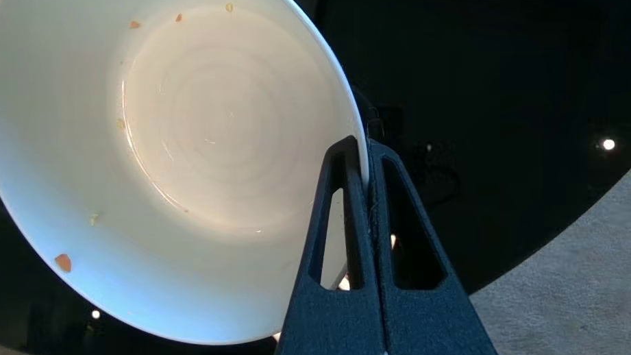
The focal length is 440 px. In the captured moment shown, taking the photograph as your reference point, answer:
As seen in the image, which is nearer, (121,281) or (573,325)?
(121,281)

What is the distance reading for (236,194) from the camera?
176 millimetres

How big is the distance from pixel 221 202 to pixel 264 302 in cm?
4.6

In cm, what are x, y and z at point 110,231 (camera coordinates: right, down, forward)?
(-7.5, 2.0, 16.4)

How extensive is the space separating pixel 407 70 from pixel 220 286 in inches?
8.38

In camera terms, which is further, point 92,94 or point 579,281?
point 579,281

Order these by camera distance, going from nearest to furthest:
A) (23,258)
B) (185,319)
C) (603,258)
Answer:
(185,319), (23,258), (603,258)

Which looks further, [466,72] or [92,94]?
[466,72]

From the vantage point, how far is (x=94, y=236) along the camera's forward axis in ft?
0.524

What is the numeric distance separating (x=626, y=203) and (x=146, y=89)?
783 millimetres

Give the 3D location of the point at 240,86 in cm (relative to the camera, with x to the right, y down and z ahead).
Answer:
(-2.8, -3.3, 16.2)

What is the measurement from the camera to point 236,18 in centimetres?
15.0

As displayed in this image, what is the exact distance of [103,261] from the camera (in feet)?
0.514

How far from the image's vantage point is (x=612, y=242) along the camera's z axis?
2.331 feet

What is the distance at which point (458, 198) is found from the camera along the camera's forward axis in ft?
1.017

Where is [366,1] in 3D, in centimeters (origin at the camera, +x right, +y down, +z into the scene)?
(3.6, -12.6, 31.1)

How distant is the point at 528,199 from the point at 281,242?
208 millimetres

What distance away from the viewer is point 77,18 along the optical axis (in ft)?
0.459

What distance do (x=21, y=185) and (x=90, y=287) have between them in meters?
0.040

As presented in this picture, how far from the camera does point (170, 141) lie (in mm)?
175

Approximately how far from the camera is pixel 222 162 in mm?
174

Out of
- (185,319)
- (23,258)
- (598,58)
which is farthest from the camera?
(23,258)

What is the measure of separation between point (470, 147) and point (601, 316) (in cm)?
61.5
